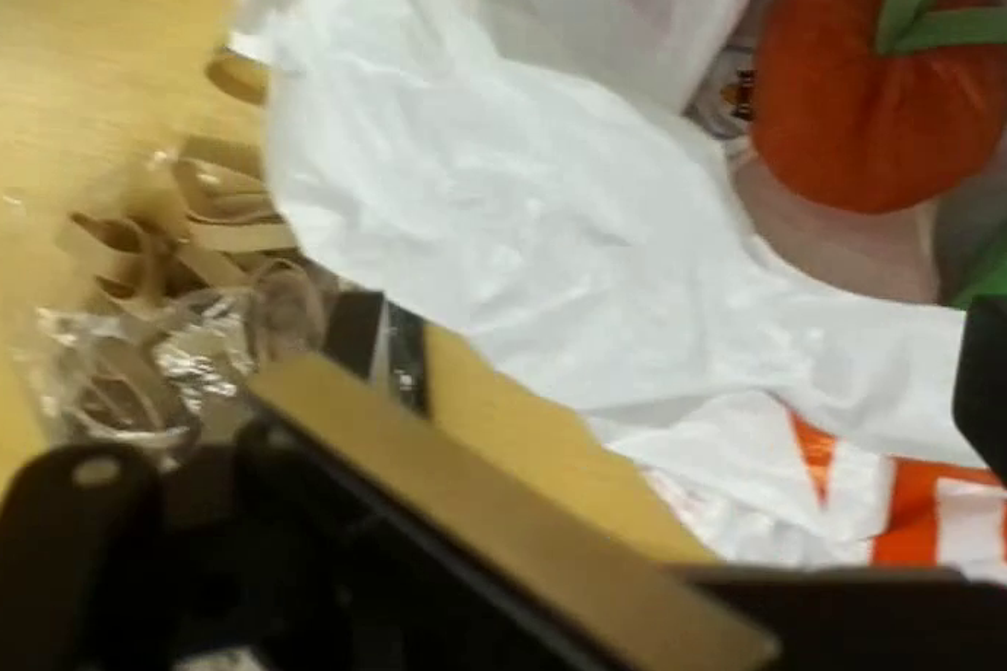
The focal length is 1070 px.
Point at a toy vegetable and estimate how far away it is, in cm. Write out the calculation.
Position in the image: (877, 88)
Edge pixels: (767, 7), (970, 176)
Apparent size = sqrt((970 - 767)^2 + (176 - 7)^2) = 264 px
Actual size ≈ 8.3 cm
Depth = focal length * actual size / apparent size = 1070 * 8.3 / 264 = 33.6 cm
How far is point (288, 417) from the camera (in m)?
0.108
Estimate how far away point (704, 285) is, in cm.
29.2
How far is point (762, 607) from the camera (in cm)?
9.0
